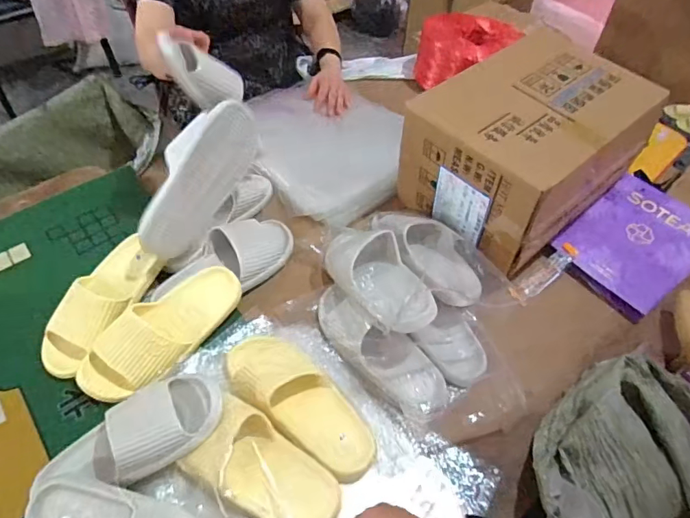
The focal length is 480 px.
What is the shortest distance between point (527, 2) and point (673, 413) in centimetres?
148.8

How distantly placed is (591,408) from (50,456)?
0.756 m

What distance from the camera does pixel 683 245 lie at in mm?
822

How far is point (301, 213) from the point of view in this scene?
928mm

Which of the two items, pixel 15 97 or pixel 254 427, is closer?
pixel 254 427

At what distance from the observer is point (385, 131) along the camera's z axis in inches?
40.70

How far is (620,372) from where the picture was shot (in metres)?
0.708

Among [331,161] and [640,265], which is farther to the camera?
[331,161]

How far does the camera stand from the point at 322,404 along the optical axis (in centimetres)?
68.1

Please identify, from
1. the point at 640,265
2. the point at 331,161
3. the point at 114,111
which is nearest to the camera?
the point at 640,265

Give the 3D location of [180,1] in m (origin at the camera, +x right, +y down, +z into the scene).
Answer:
(-0.352, -0.555, 1.072)

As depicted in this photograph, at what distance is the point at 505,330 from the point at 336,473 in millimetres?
346

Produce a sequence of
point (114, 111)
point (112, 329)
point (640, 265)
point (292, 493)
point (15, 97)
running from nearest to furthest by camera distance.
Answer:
point (292, 493) → point (112, 329) → point (640, 265) → point (114, 111) → point (15, 97)

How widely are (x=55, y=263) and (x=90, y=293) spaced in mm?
155

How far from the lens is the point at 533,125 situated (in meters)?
0.738

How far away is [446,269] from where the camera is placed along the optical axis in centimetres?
77.1

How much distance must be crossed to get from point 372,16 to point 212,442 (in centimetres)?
212.8

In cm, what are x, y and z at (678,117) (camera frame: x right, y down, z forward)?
(129.3, -54.7, 179.0)

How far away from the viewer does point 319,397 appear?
68.6 cm

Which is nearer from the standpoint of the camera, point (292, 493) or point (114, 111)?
point (292, 493)

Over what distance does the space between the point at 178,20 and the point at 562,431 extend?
1.105 metres

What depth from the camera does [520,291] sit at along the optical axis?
2.676ft

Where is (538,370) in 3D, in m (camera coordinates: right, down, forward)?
(0.307, 0.177, 0.745)
